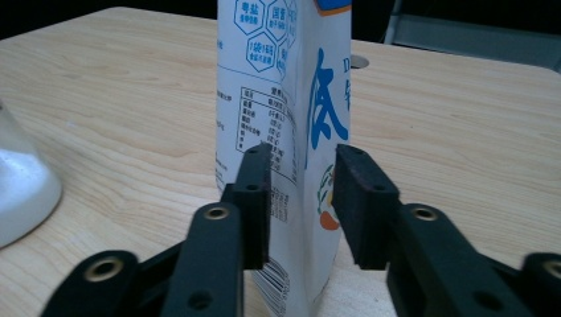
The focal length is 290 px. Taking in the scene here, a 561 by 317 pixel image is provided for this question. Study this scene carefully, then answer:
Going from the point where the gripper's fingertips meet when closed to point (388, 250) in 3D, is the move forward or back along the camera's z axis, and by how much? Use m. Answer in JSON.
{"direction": "back", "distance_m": 0.035}

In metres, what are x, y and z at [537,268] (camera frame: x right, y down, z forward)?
(0.052, 0.022, 0.057)

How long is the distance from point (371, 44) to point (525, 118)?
0.744 feet

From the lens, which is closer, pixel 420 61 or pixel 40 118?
pixel 40 118

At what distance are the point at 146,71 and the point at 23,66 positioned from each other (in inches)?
7.09

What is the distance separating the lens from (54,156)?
249 millimetres

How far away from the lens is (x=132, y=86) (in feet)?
1.126

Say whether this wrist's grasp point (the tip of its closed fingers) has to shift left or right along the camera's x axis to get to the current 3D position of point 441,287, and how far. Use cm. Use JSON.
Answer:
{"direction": "right", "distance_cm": 2.0}

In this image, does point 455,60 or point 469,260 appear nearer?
point 469,260

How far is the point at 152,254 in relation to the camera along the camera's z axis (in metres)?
0.177

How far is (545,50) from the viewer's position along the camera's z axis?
3.731 ft

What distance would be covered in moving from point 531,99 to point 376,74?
16.3cm

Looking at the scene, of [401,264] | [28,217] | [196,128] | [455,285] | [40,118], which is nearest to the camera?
[455,285]

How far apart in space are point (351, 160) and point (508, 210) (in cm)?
17.7

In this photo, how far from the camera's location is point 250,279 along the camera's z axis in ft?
0.541

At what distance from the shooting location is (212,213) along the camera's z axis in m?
0.072

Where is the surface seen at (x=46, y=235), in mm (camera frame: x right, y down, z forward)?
(-154, 51, 188)

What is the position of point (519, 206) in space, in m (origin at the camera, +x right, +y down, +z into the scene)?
(0.169, 0.033, 0.200)

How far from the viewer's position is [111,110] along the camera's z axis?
305 millimetres

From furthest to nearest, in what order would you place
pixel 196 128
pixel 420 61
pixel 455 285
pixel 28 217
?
1. pixel 420 61
2. pixel 196 128
3. pixel 28 217
4. pixel 455 285

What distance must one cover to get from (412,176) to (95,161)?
0.261 metres

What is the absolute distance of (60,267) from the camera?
0.172 metres

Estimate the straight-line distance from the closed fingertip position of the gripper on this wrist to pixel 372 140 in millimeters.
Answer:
166

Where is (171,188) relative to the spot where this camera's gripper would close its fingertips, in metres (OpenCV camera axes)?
(-0.091, 0.014, 0.107)

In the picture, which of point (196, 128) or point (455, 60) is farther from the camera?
point (455, 60)

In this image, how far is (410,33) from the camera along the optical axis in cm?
141.0

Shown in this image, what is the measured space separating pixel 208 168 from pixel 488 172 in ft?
0.738
